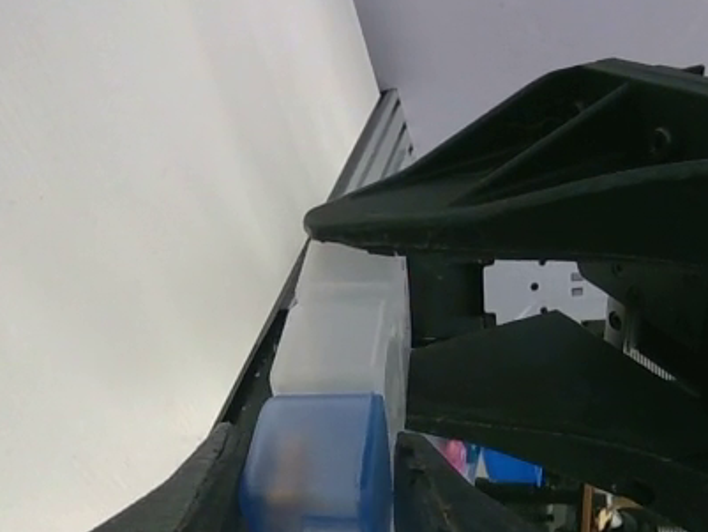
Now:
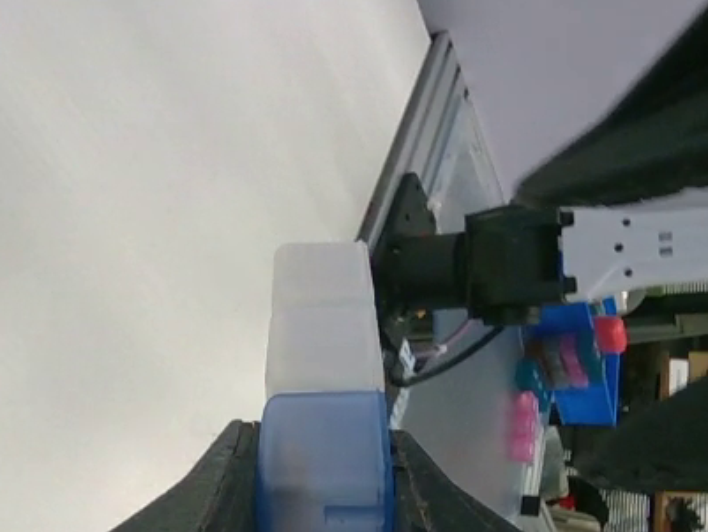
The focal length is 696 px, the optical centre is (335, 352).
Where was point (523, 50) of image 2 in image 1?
[464, 113]
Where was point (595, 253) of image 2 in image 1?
[515, 291]
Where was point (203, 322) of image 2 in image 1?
[139, 311]
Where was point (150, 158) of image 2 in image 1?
[101, 145]
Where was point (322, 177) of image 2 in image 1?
[267, 198]
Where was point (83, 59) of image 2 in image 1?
[45, 40]
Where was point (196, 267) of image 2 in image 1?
[137, 257]
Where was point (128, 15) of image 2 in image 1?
[92, 10]
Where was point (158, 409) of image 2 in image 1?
[85, 387]
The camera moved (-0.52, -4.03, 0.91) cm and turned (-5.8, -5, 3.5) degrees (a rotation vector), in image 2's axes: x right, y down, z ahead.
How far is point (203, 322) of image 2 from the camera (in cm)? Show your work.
In image 1: (139, 311)
Lens distortion: small
Corrected for the turn = (139, 311) rotated by (5.8, 5, -3.5) degrees = (197, 251)
Shift in y = 251 - 322 = -71 px
Pixels from centre = 251 - 352 = -101 px
Depth = (focal length · move down - pixels from centre · move ahead) / shift = (696 · (-4.03) - (-101) · 0.91) / (-71) = (-2804.88 - (-91.91)) / (-71) = -2712.97 / (-71) = 38.2 cm
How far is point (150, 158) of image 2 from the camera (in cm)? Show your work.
In image 1: (101, 145)
Lens distortion: small
Corrected for the turn = (101, 145) rotated by (5.8, 5, -3.5) degrees = (146, 86)
Shift in y = 86 - 158 = -72 px
Pixels from centre = 86 - 352 = -266 px
Depth = (focal length · move down - pixels from centre · move ahead) / shift = (696 · (-4.03) - (-266) · 0.91) / (-72) = (-2804.88 - (-242.06)) / (-72) = -2562.82 / (-72) = 35.6 cm
